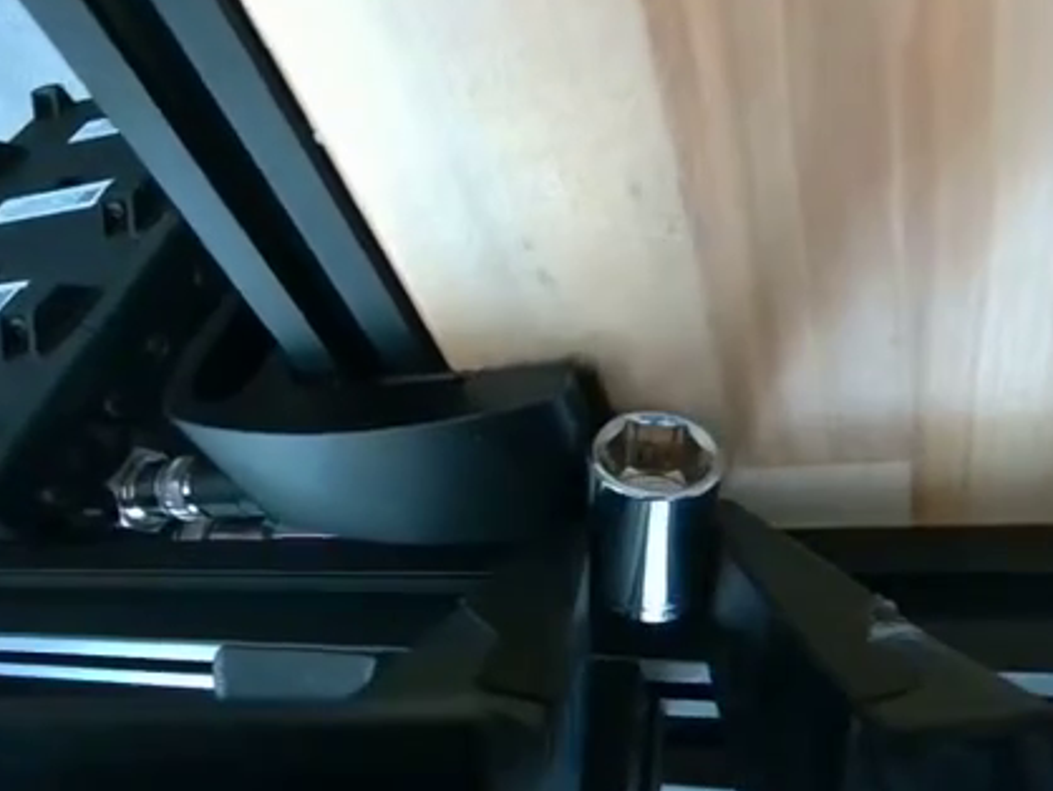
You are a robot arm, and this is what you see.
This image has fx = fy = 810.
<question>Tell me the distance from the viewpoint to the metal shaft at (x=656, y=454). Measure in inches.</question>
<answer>3.9 inches</answer>
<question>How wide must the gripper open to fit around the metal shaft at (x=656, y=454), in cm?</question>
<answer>1.4 centimeters</answer>
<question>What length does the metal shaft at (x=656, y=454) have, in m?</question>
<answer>0.026 meters</answer>
